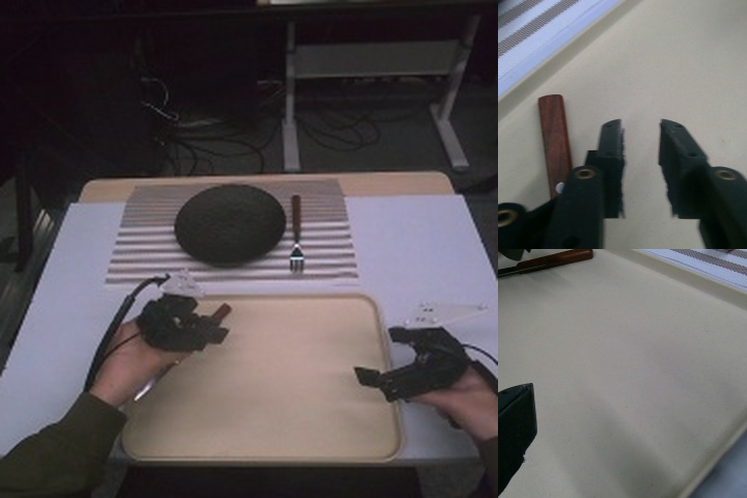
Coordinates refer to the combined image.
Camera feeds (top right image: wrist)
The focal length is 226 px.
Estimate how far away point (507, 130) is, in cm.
14.6
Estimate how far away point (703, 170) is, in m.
0.07
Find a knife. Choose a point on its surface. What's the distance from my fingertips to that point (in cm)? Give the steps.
Where the fingertips would meet: pixel (640, 139), depth: about 11.4 cm
Knife: pixel (555, 142), depth: about 13.6 cm
Forward = object depth - fingertip depth = 13.6 - 11.4 = 2.2 cm
Right of the fingertips: about -4.9 cm
Down from the fingertips: about 0.3 cm
Distance = sqrt(forward^2 + right^2 + down^2) = sqrt(2.2^2 + (-4.9)^2 + 0.3^2) = 5.4 cm
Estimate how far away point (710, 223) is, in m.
0.07
